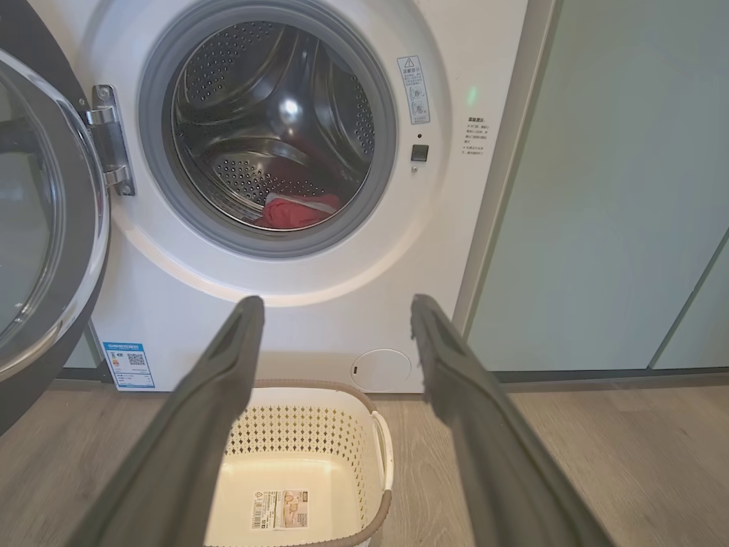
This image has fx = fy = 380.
- real distance the white washing machine at (320, 319) to pixel (487, 450): 58.6 centimeters
- lens-to-pixel (233, 344) distance: 8.8 centimeters
- the white basket at (312, 441) distance to camera: 63.4 centimeters
- closest to lens, the white washing machine at (320, 319) or pixel (469, 55): pixel (469, 55)
- real distance the white basket at (312, 441) to pixel (642, 453): 62.4 centimeters
- pixel (233, 344) / pixel (469, 55) distance: 48.3 centimeters
